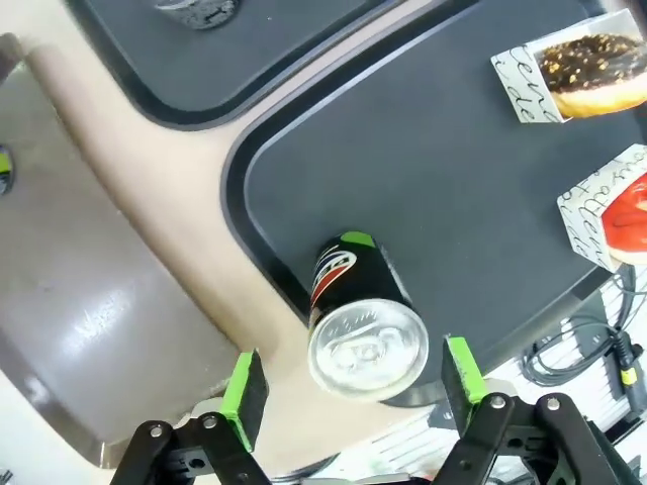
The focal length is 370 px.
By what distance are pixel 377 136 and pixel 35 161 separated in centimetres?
27.5

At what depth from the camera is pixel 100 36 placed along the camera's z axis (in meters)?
0.204

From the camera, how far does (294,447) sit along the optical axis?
1.055ft

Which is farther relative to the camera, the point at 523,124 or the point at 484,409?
the point at 523,124

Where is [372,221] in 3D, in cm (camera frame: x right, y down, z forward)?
(3.3, -1.8, 25.0)

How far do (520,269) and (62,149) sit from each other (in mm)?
376

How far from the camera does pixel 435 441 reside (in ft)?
1.662

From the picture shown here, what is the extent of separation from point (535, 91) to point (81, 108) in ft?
1.038

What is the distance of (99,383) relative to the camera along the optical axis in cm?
30.0

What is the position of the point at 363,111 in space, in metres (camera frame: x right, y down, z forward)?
(0.026, -0.089, 0.227)

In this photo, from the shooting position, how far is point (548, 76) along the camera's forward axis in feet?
0.542

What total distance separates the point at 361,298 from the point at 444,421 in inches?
17.29

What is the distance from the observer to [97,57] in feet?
0.693

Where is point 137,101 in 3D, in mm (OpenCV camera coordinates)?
(-129, -102, 218)

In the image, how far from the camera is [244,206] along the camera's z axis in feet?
0.809

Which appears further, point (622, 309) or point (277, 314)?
point (622, 309)

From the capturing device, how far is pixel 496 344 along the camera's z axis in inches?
11.19

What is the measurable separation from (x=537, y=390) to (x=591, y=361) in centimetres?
10.8

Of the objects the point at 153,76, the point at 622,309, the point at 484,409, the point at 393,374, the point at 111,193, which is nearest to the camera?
the point at 484,409

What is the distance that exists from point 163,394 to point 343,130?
0.276m

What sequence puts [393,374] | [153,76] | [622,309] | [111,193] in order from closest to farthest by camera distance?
1. [393,374]
2. [153,76]
3. [111,193]
4. [622,309]

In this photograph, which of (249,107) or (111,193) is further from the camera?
(111,193)

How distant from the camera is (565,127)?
22.5 centimetres
